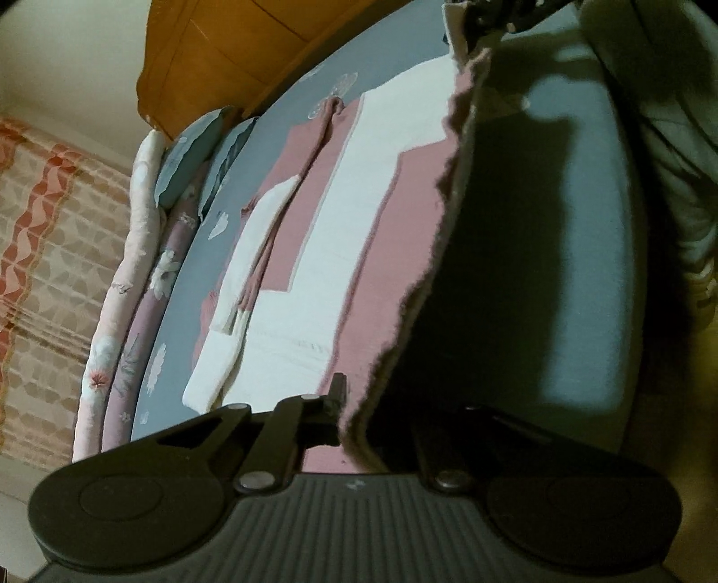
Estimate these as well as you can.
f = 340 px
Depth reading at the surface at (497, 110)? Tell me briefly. Approximately 20.7 centimeters.
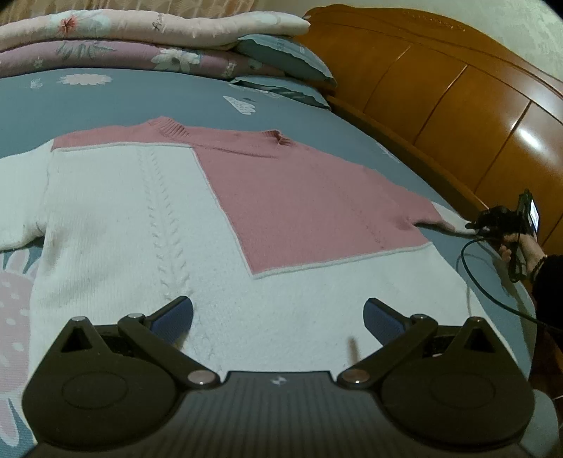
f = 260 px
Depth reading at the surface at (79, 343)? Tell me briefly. Approximately 6.9 centimeters.
